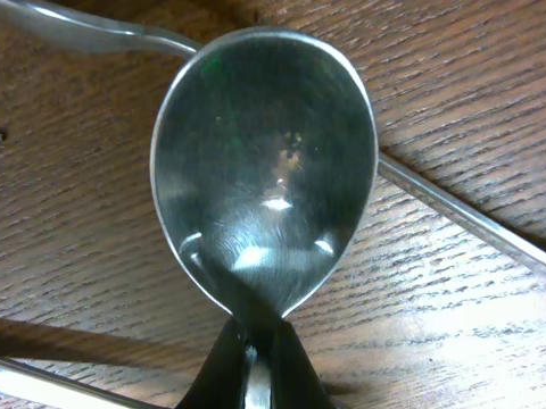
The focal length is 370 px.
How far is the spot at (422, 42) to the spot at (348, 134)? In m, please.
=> 0.023 meters
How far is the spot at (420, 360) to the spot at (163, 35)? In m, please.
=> 0.104 meters
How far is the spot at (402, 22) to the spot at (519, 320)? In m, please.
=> 0.084 meters
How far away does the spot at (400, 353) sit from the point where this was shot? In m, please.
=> 0.103 meters
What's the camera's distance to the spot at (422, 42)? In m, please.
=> 0.074 meters
